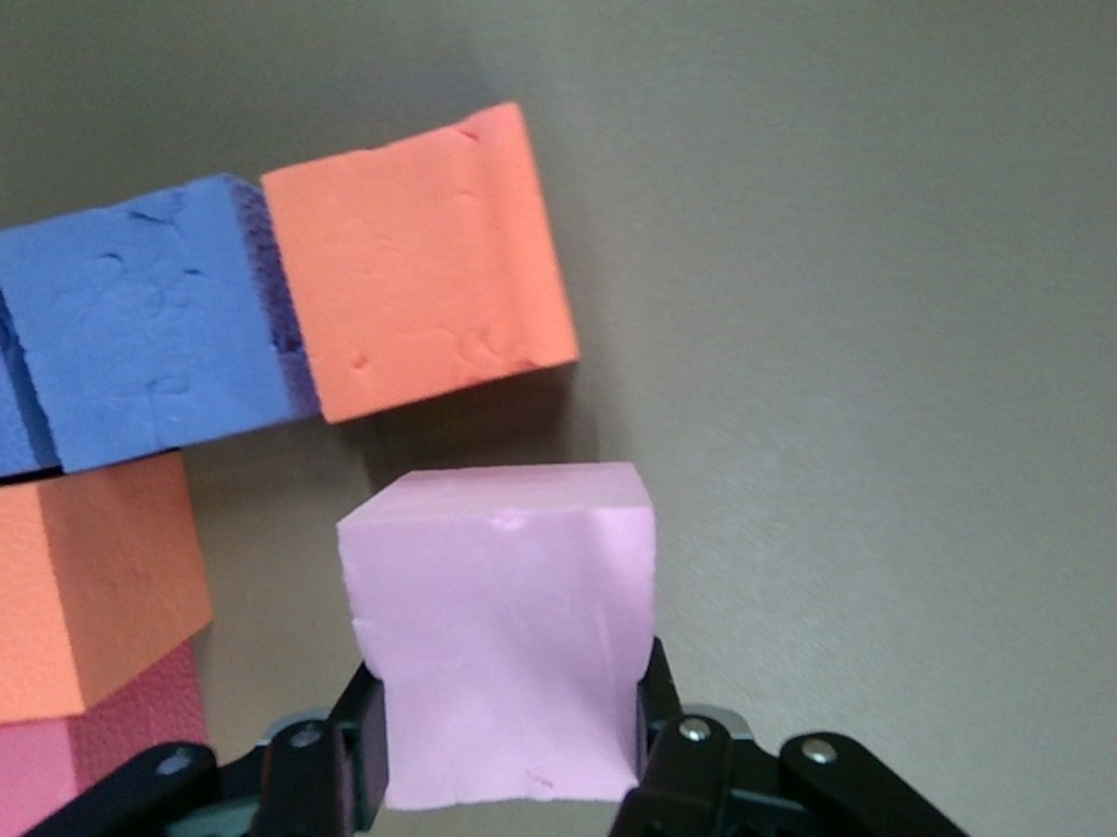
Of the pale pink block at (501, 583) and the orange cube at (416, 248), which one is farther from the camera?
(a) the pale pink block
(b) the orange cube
(b)

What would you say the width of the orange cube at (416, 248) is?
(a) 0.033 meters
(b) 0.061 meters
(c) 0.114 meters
(b)

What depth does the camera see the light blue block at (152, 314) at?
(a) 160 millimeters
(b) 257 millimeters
(a)

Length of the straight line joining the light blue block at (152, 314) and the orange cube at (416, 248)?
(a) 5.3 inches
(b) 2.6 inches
(b)

